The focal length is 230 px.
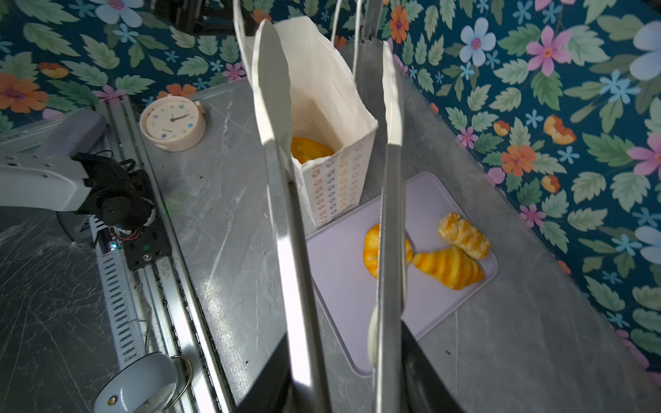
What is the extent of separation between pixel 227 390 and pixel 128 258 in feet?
0.965

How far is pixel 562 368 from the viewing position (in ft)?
1.532

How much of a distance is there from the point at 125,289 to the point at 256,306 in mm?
239

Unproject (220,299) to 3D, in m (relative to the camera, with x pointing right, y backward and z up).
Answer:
(-0.242, -0.445, -0.180)

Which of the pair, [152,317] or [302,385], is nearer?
[302,385]

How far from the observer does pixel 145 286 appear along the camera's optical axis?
43.4cm

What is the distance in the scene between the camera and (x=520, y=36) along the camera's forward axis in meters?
0.457

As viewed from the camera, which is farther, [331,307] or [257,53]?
[331,307]

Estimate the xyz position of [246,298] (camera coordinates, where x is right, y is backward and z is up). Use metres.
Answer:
(-0.193, -0.450, -0.181)

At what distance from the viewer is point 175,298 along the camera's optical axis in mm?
435

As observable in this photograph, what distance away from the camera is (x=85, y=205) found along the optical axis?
1.124ft

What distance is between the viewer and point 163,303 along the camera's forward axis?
43.2cm

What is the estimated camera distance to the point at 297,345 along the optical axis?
0.224 ft

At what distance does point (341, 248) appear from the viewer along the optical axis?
502 mm

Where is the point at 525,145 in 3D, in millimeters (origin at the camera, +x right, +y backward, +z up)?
(409, -531, 115)

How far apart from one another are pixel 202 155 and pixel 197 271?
0.834ft

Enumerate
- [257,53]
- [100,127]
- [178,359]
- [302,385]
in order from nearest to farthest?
[302,385] → [257,53] → [178,359] → [100,127]

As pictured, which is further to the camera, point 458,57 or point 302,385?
point 458,57

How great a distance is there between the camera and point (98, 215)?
371mm

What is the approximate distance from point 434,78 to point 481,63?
0.141 meters

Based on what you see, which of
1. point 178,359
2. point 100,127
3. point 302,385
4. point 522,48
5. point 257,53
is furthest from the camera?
point 100,127

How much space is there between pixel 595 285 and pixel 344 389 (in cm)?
58.8

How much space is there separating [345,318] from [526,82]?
0.581 metres
